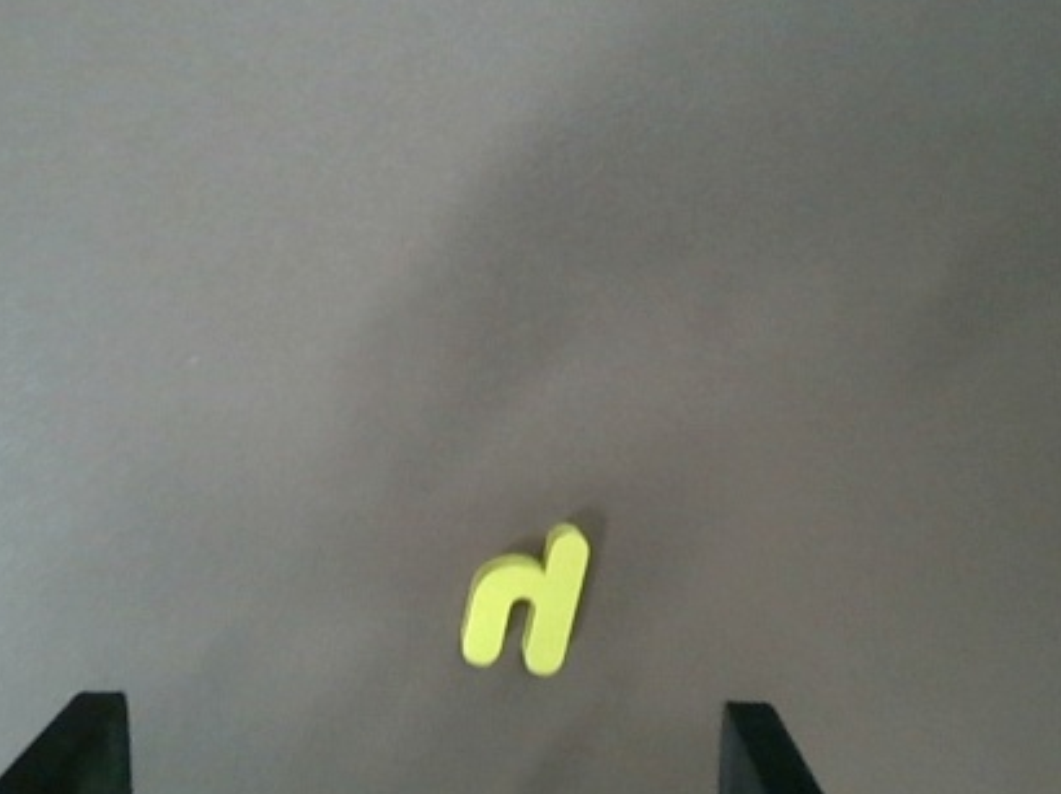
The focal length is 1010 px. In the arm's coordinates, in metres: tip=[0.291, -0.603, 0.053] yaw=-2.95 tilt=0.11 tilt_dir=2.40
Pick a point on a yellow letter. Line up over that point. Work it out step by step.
Yellow letter: at (552, 580)
Where the gripper would land: (425, 599)
Offset right in the image ≈ 0.028 m
Offset up in the image ≈ 0.006 m
Image right, in the arm's axes = (cos(yaw), sin(yaw)) = (cos(-2.95), sin(-2.95)) = (-0.982, -0.190)
Image up, in the arm's axes = (-sin(yaw), cos(yaw)) = (0.190, -0.982)
Move = offset right × image right + offset up × image up = 0.028 × (-0.982, -0.190) + 0.006 × (0.190, -0.982) = (-0.026, -0.011) m
Goal = tip + move = (0.291, -0.603) + (-0.026, -0.011) = (0.265, -0.614) m
Distance to move = √((-0.026)² + (-0.011)²) = 0.028 m
Lined up already (within 0.02 m)? 0.028 ≥ 0.02, so no
